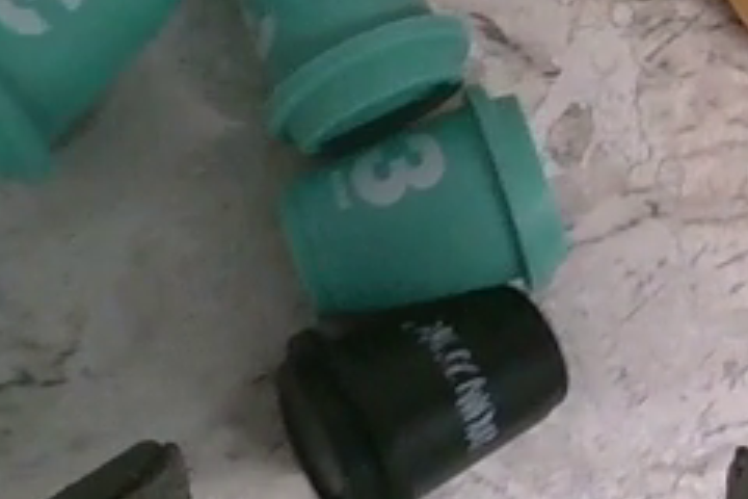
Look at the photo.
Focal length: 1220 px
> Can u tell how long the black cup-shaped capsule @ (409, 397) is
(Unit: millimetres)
It measures roughly 47 mm.
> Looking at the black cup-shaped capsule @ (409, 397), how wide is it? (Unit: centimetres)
My estimate is 2.8 cm.
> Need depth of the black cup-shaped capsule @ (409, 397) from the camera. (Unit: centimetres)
It's roughly 19.1 cm from the lens.
